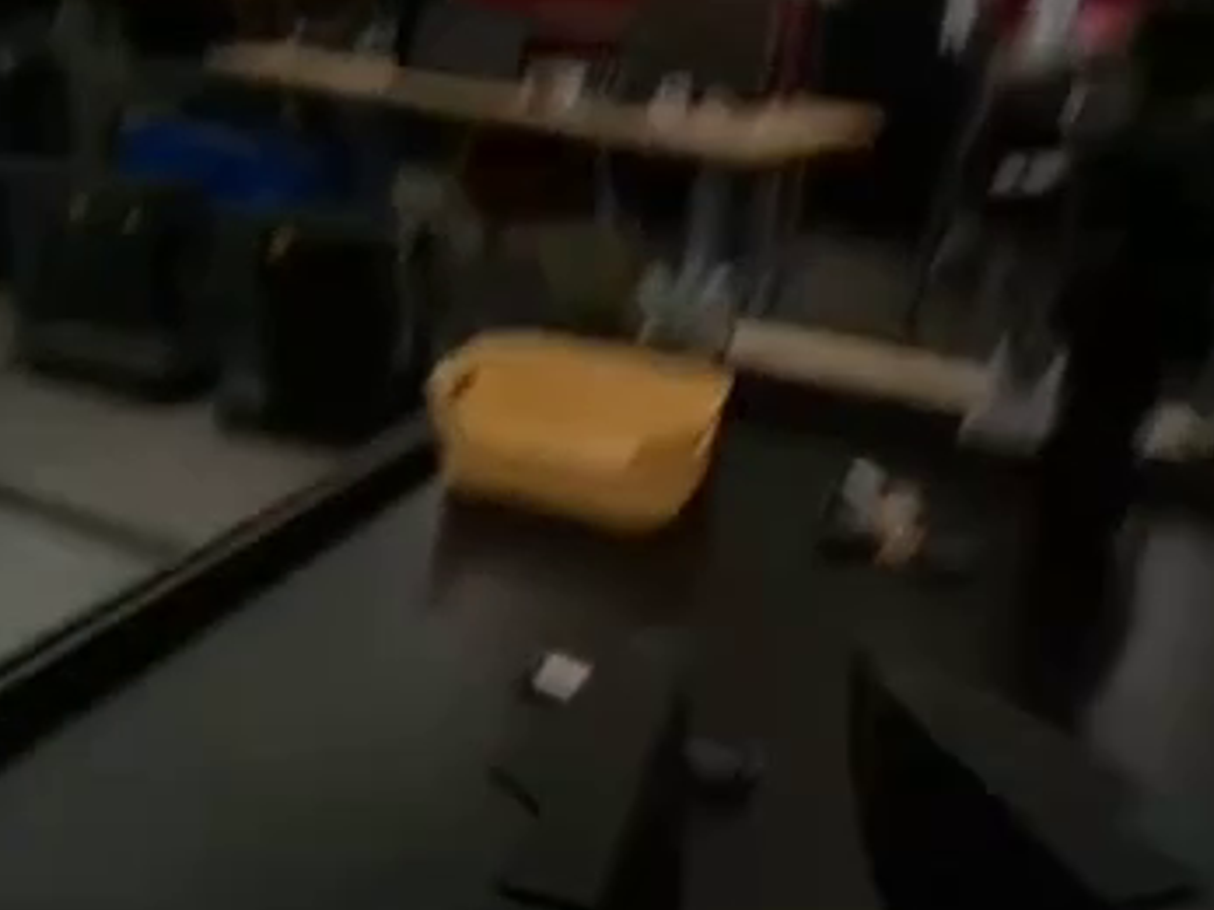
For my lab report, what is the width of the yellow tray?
About 6.0 in
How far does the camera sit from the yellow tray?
About 26.9 in
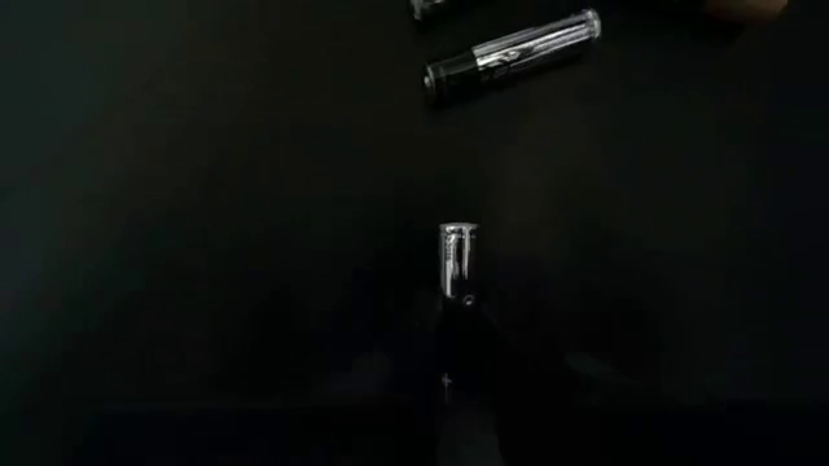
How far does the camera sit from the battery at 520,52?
About 3.5 in
